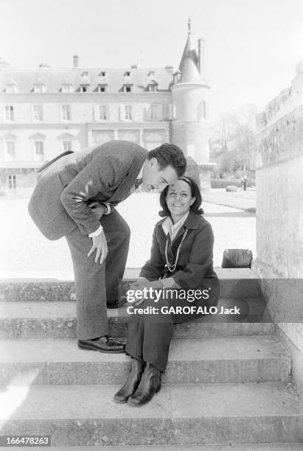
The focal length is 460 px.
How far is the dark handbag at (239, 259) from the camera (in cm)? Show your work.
Edge pixels: (222, 258), (252, 258)
Actual size ≈ 28.3 cm
Size in pixels = 252 - 222 = 30 px
Distance = focal length · actual size / size in pixels = 460 · 28.3 / 30 = 433.9 cm
